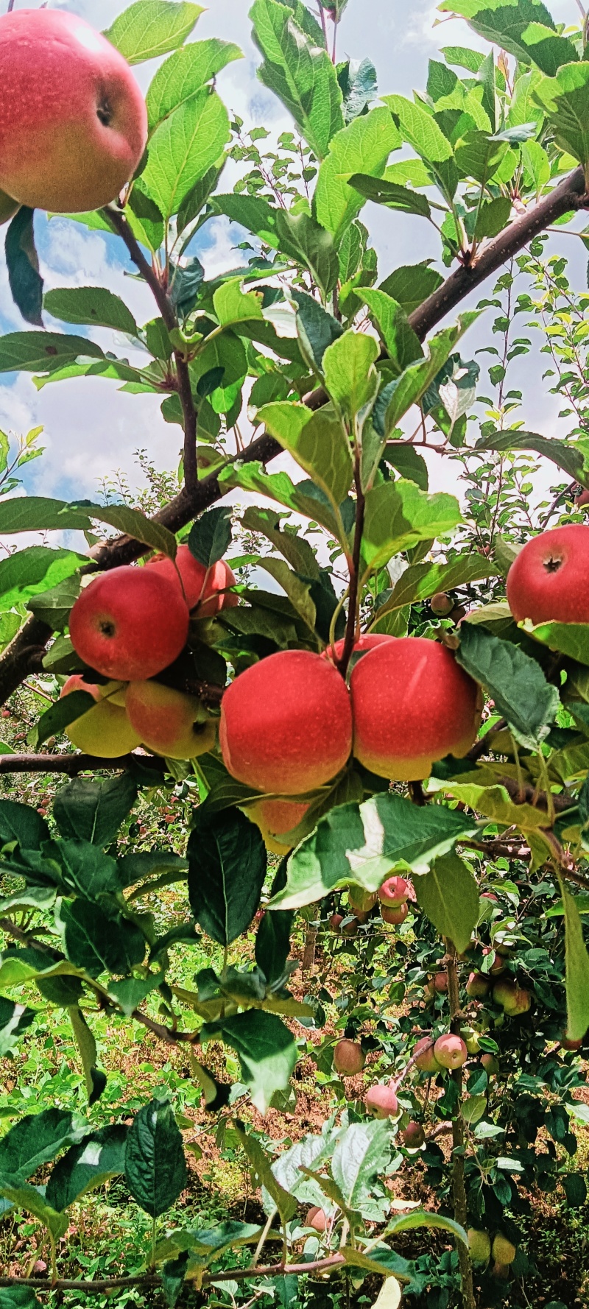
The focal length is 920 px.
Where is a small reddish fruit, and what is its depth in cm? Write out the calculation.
Position in the image: (129, 623)
Edges: (72, 639), (186, 607)
Span in the image = √((186 - 72)² + (639 - 607)²) = 118 px
True span ≈ 7.2 cm
Distance from the camera = focal length · true span / span in the image = 920 · 7.2 / 118 = 56.1 cm
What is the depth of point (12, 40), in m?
0.440
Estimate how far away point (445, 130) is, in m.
0.583
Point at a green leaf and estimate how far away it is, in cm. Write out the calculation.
Position in the image: (369, 846)
Edges: (272, 901), (464, 814)
Span in the image = √((464 - 272)² + (901 - 814)²) = 211 px
True span ≈ 8.9 cm
Distance from the camera = focal length · true span / span in the image = 920 · 8.9 / 211 = 38.8 cm
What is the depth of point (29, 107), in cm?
43.0
